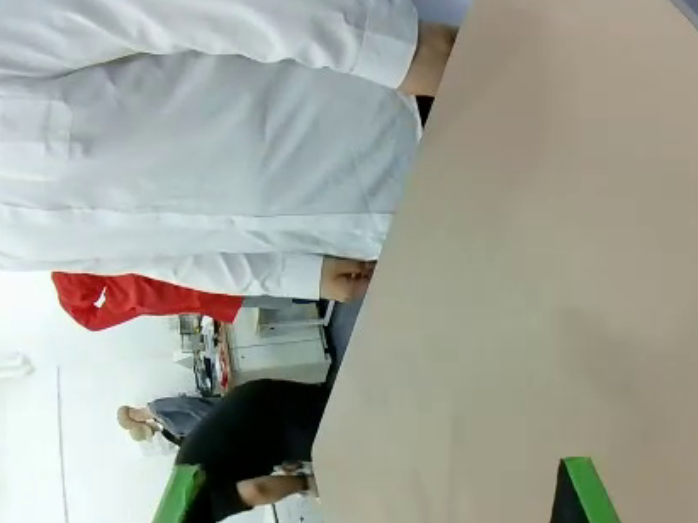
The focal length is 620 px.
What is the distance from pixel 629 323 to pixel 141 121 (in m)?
0.520

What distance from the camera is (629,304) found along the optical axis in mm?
318

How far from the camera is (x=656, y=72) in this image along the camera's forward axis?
0.929 ft

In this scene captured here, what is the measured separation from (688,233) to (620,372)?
9.7 cm

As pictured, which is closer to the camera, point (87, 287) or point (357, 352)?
point (357, 352)

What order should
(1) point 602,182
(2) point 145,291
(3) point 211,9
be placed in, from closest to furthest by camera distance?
(1) point 602,182
(3) point 211,9
(2) point 145,291

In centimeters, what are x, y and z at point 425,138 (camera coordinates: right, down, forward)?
(7.2, -11.9, 58.1)

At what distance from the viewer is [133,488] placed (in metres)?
4.915

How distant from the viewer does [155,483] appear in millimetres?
4981

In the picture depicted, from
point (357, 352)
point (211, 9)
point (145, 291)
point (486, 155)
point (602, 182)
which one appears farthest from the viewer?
point (145, 291)

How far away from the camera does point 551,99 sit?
1.250 ft

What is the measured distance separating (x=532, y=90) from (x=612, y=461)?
0.249 m

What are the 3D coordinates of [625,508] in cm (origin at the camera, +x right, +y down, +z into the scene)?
(16.4, 14.5, 31.8)

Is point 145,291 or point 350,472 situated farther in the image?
point 145,291

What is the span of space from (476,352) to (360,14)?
1.096 feet

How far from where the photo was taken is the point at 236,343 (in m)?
4.495

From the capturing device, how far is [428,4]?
248.4 centimetres

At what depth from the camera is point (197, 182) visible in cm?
68.1

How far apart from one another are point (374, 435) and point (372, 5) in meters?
0.534

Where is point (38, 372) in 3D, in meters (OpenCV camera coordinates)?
(-2.945, 0.982, 5.237)

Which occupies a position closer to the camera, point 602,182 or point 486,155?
point 602,182

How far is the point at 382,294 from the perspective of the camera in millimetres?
732

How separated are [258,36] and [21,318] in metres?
5.314
